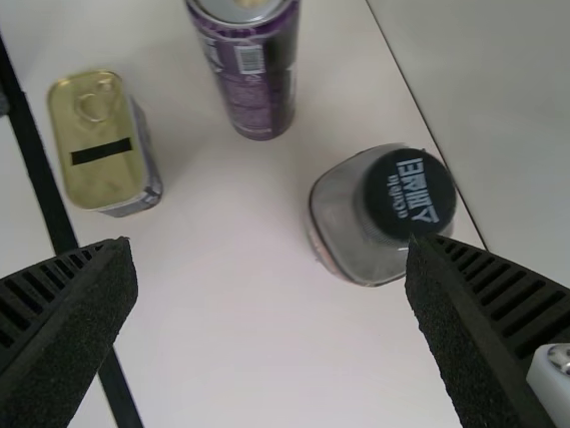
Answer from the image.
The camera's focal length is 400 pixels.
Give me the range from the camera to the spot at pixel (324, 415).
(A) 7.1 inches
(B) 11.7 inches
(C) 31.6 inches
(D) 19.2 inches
(B)
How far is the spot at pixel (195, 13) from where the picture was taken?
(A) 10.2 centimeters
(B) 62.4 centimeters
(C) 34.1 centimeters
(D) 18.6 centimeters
(D)
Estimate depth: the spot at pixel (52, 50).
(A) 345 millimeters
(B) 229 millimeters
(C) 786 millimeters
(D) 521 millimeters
(A)
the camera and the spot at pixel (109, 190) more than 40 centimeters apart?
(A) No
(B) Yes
(A)
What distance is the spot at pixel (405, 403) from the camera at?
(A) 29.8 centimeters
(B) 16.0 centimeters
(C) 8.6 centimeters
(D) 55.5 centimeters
(A)
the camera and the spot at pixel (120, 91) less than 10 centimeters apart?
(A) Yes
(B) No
(B)
